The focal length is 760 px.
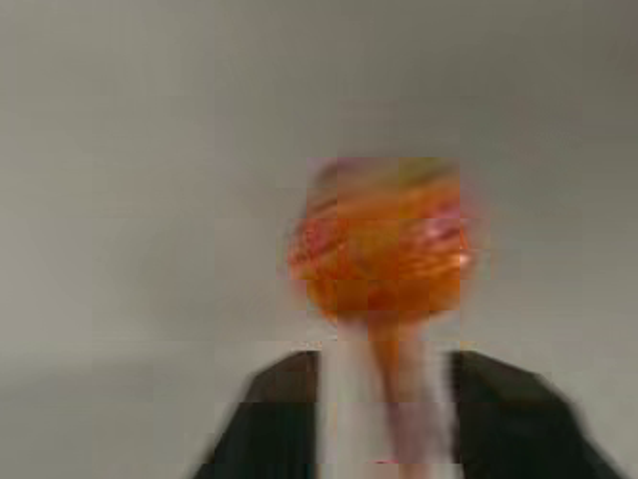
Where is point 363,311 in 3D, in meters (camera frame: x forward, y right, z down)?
(0.097, 0.006, 0.009)

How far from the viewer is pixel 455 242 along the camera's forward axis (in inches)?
3.75

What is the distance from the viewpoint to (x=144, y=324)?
110 millimetres

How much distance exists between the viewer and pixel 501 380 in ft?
0.284

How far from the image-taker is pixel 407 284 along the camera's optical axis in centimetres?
9.5

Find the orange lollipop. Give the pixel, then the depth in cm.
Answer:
[382, 240], 9.4 cm

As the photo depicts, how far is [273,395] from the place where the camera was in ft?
0.273

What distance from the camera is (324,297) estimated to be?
0.320ft

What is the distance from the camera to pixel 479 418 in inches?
3.23

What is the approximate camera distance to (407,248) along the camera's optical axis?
94mm

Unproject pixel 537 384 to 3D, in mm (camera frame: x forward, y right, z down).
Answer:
(89, 26, 17)
